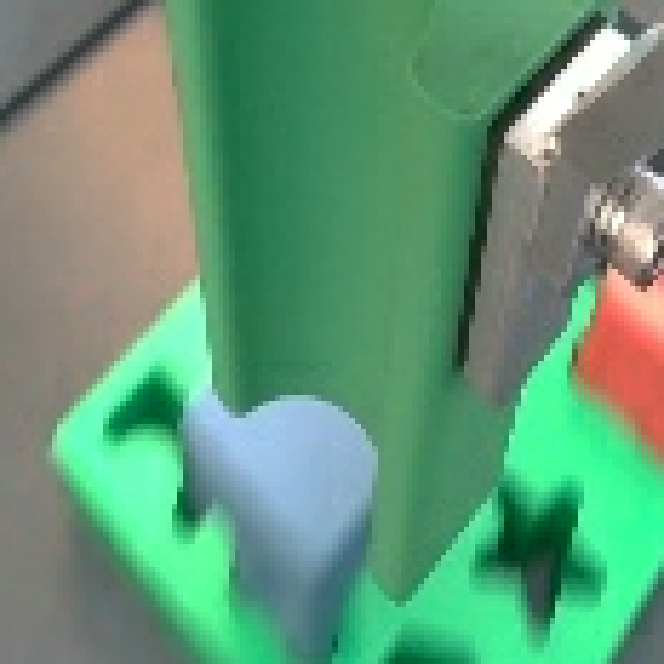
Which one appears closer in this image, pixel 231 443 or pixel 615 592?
pixel 231 443

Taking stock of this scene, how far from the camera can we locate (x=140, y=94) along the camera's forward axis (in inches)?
22.48

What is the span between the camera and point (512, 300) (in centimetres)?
11.9

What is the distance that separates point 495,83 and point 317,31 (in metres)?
0.045

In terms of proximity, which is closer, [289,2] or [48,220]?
[289,2]

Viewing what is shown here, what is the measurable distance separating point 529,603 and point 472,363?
0.313m

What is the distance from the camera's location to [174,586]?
375 mm

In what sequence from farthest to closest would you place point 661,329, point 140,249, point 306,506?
point 140,249 > point 661,329 > point 306,506

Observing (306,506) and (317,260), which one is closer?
(317,260)

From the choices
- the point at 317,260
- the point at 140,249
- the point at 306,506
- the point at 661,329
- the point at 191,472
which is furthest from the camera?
the point at 140,249

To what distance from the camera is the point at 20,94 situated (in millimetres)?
562

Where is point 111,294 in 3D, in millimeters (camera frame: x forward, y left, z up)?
(502, 124, 16)

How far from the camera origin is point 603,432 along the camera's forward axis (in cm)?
41.3

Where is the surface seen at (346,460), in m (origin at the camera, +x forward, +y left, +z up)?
(0.288, -0.005, -0.031)

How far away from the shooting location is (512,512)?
0.409 meters

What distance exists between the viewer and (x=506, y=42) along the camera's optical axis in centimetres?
11.3

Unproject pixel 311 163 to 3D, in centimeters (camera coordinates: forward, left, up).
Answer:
(16.0, 0.4, 2.3)

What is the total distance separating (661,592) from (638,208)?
365mm

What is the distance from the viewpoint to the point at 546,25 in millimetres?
114

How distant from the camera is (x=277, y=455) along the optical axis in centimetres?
28.8

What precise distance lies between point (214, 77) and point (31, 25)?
46.5 cm

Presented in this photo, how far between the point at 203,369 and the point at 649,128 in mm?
337

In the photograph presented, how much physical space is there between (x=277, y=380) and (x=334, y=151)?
0.051m
